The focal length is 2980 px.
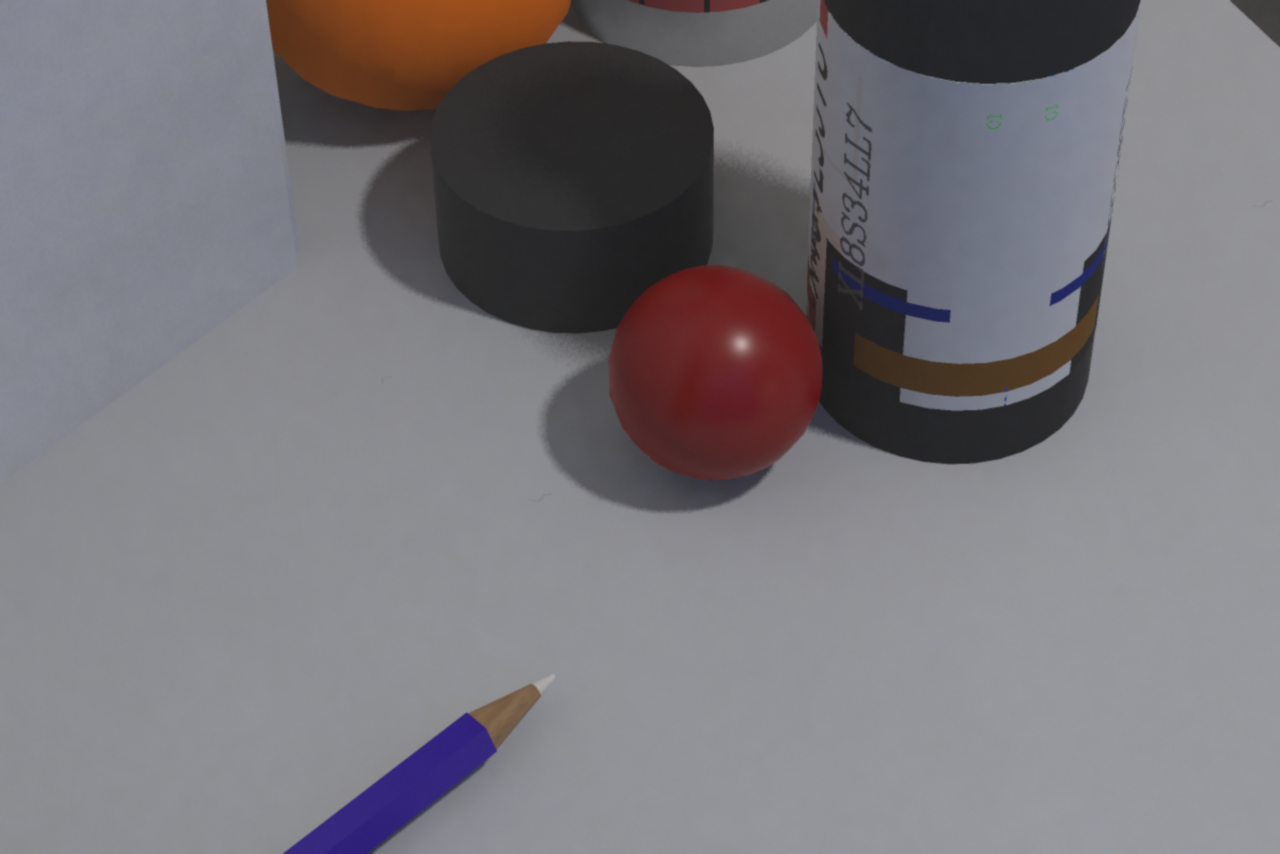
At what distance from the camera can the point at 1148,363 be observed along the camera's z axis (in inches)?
22.85

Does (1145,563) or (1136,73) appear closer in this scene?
(1145,563)

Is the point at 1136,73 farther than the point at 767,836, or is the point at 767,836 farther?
the point at 1136,73

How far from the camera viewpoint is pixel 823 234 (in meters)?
0.544

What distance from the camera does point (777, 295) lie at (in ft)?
1.785

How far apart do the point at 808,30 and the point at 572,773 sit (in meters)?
0.205

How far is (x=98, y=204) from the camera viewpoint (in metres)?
0.545

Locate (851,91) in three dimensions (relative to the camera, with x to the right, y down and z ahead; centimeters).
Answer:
(3.6, -5.7, 51.0)

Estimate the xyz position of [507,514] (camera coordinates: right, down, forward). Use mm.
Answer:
(-25, 16, 556)

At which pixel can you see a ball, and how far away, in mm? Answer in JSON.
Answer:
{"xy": [715, 372], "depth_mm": 533}

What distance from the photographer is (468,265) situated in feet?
1.925

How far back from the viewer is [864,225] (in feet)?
1.733

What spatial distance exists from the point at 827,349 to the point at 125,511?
0.443 feet

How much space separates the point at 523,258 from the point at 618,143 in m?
0.031

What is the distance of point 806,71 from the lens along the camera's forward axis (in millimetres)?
641

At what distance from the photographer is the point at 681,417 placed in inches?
21.09

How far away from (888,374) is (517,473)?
0.073 m

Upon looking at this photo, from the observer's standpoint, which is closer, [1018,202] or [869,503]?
[1018,202]
